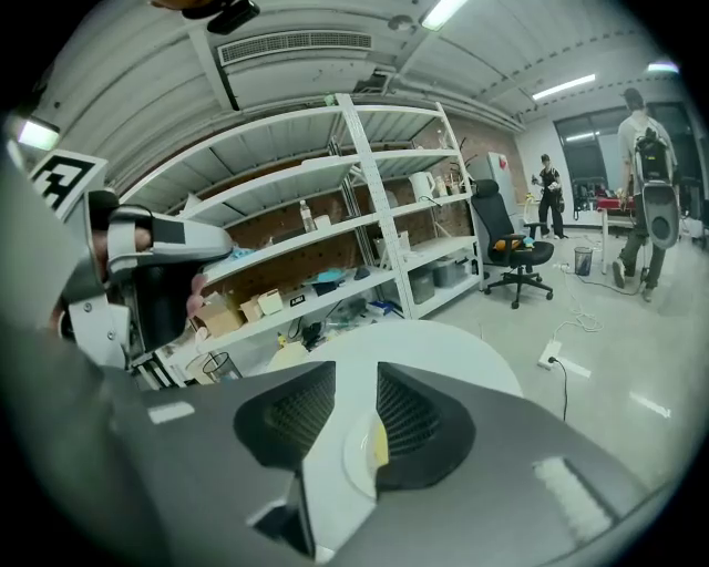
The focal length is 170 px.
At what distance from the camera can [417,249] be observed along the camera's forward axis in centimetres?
157.6

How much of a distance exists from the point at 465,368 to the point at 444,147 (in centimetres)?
177.5

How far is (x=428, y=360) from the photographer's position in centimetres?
31.6

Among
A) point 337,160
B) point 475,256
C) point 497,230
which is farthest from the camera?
point 475,256

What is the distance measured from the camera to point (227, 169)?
104.6cm

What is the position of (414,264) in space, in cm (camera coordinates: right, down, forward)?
(44.4, -13.2, 120.5)

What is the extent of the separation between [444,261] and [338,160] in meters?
1.21

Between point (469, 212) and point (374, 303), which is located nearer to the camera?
point (374, 303)

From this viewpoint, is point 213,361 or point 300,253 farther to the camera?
point 300,253

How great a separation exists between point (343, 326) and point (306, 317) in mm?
501

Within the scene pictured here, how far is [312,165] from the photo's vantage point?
876 mm

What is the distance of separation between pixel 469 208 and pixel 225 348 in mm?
3510

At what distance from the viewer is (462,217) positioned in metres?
2.02

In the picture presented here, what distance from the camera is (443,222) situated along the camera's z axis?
1.95 m

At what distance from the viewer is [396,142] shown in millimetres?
1524

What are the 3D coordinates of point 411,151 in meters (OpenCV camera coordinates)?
(0.421, -0.984, 1.032)

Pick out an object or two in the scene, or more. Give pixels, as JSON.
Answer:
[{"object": "plate", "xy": [358, 456]}, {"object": "cob", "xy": [381, 443]}]

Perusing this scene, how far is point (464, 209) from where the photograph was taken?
2010 millimetres
